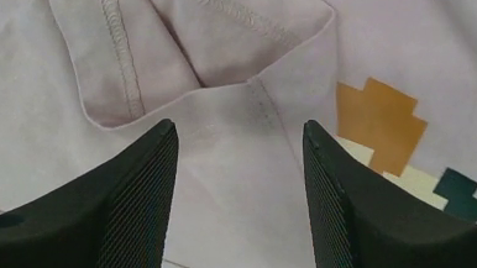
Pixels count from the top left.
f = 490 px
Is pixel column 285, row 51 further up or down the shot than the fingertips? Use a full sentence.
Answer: Pixel column 285, row 51 is further up in the shot.
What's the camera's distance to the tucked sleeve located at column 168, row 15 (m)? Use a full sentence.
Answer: Judging by eye, the tucked sleeve located at column 168, row 15 is 0.201 m from the camera.
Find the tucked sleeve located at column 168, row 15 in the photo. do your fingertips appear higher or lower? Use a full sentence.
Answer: In the photo, the fingertips appear lower than the tucked sleeve located at column 168, row 15.
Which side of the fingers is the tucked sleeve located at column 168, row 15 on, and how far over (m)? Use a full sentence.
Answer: With respect to the gripper tips, the lateral displacement of the tucked sleeve located at column 168, row 15 is 0.030 m to the left.
